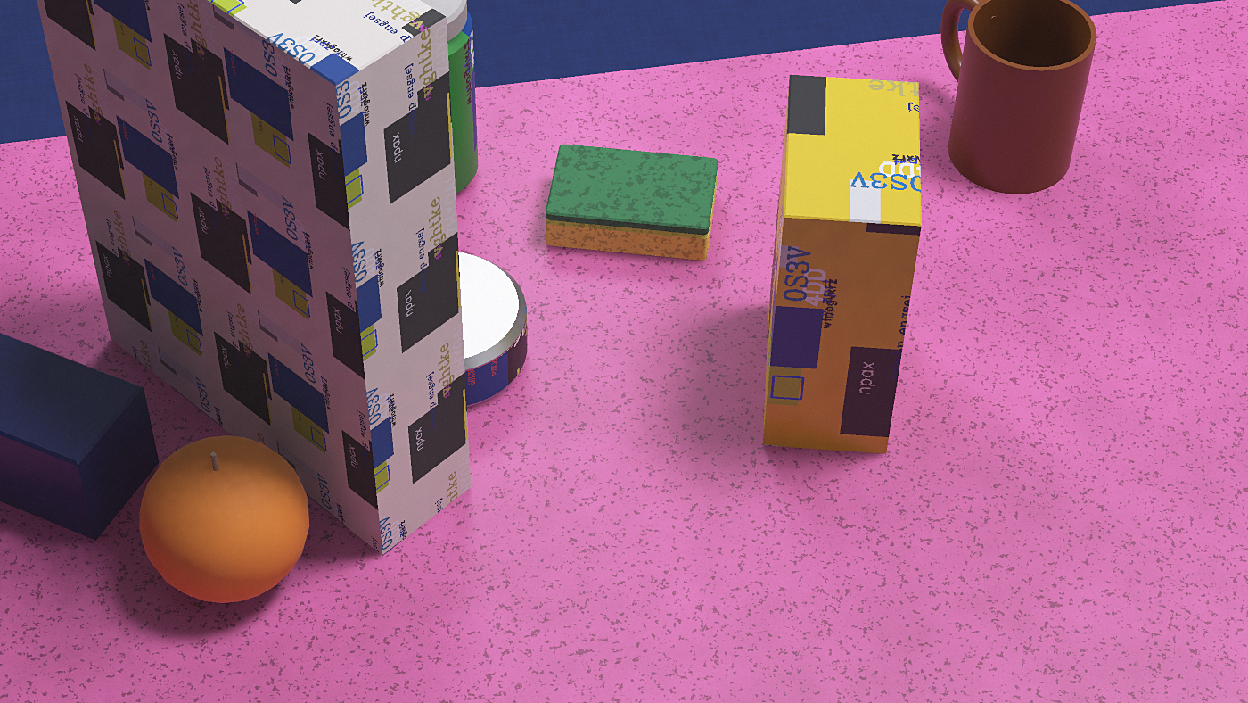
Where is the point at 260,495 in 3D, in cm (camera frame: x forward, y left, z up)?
(100.1, 16.1, -6.4)

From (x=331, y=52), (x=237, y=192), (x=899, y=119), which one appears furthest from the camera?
(x=899, y=119)

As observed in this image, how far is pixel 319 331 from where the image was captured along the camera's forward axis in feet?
3.20

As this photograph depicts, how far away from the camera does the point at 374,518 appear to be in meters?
1.04

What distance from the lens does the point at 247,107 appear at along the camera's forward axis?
91.0 cm

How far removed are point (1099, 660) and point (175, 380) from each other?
1.536 ft

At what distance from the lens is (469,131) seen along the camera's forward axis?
1.21 meters

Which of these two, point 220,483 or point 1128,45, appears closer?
point 220,483

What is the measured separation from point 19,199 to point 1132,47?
2.114 feet

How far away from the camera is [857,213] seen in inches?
39.35

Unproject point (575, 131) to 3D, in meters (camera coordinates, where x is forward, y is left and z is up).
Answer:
(1.269, 0.027, 0.124)

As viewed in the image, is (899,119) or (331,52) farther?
(899,119)

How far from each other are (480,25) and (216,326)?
145.8 centimetres

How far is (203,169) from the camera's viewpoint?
970mm

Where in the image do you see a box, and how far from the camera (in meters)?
(282, 229), 0.948 meters

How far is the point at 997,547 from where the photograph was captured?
3.512 feet

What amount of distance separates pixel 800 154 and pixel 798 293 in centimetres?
6.3

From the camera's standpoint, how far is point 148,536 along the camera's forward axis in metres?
1.01
